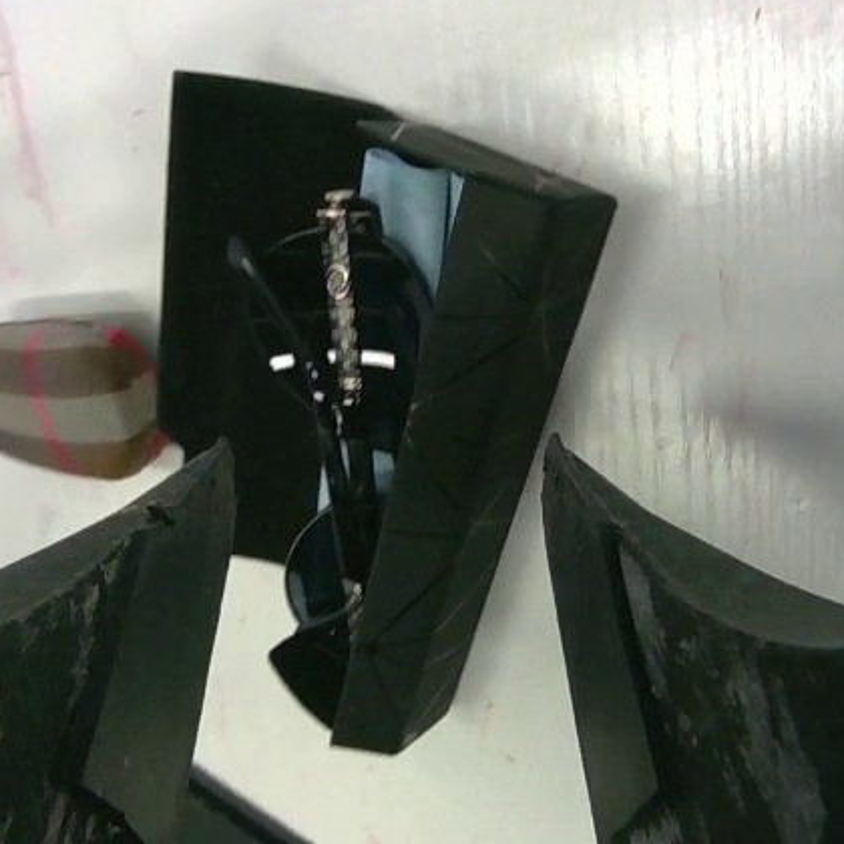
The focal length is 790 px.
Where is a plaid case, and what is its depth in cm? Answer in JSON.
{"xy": [59, 392], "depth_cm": 28.6}
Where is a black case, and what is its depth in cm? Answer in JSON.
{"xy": [256, 149], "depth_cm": 19.9}
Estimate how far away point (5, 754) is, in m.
0.066
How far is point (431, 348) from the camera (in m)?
0.164
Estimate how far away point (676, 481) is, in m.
0.170
